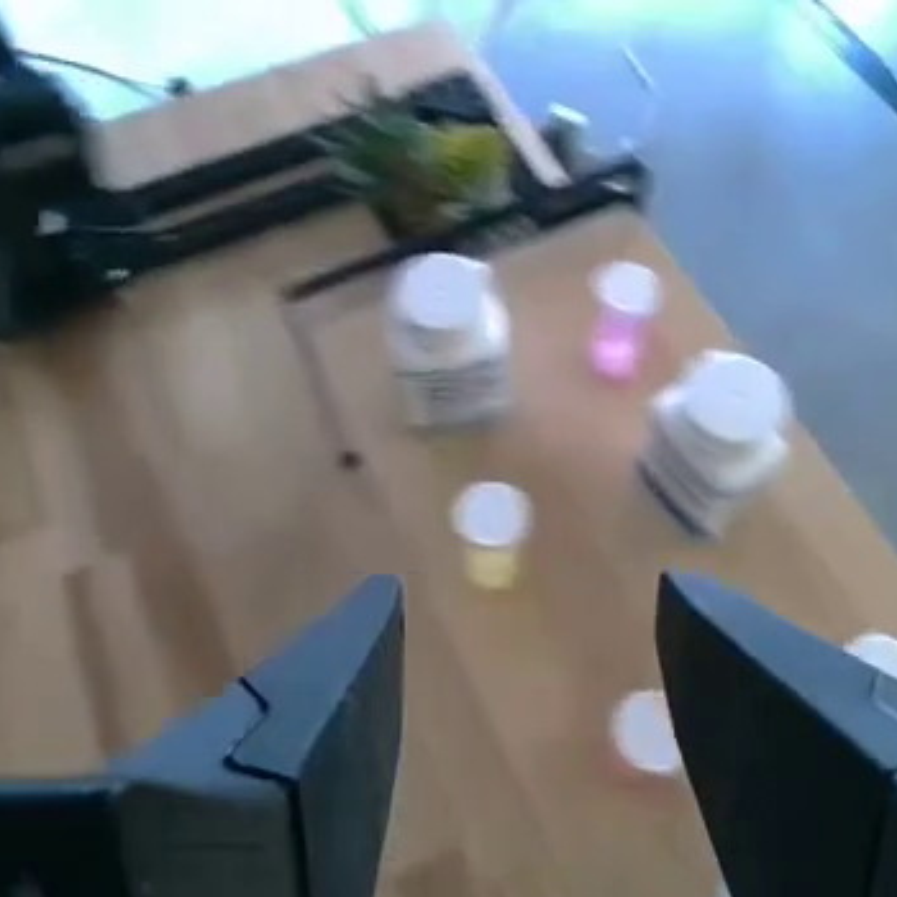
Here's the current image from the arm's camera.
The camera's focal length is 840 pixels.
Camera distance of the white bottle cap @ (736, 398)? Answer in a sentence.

The white bottle cap @ (736, 398) sits about 31.2 cm away.

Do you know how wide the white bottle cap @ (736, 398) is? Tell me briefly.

About 3.9 cm, judging by the image.

